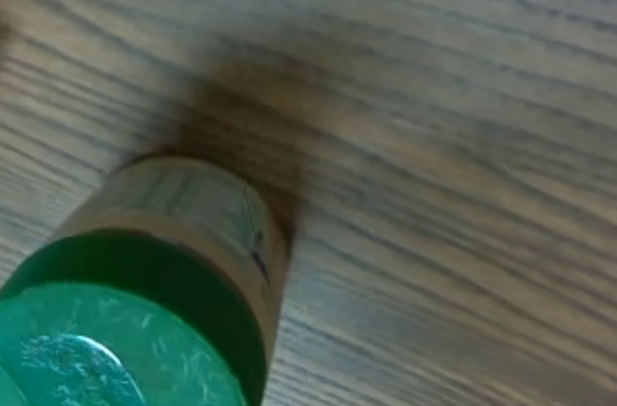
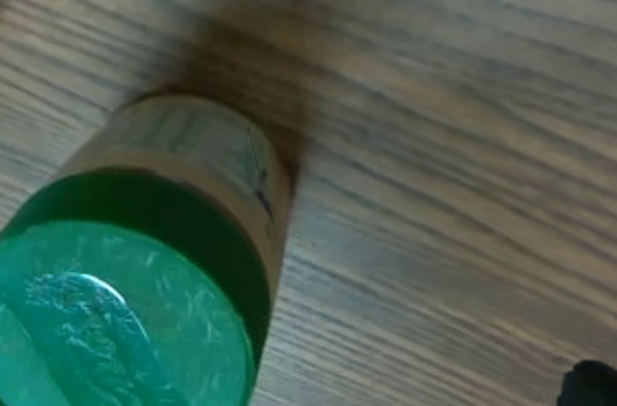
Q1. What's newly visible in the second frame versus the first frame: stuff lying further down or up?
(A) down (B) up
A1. A

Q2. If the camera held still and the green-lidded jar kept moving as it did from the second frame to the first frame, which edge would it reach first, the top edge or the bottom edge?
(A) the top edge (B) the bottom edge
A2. B

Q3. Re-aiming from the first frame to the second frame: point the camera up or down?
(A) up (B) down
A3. B

